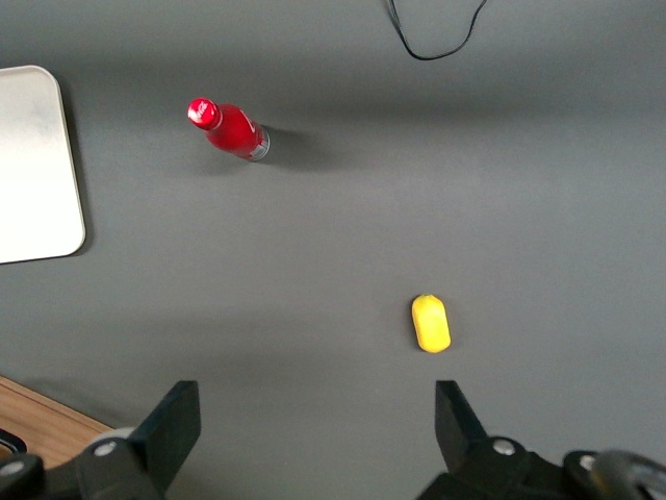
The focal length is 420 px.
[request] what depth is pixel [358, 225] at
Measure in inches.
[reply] roughly 23.0 in
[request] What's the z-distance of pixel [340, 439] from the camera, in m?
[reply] roughly 0.633 m
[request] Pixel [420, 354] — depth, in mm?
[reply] roughly 613 mm
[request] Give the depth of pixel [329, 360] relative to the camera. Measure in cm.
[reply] roughly 61.4 cm
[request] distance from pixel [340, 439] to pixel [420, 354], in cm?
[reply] roughly 18.0 cm
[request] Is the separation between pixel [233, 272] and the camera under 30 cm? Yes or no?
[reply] no
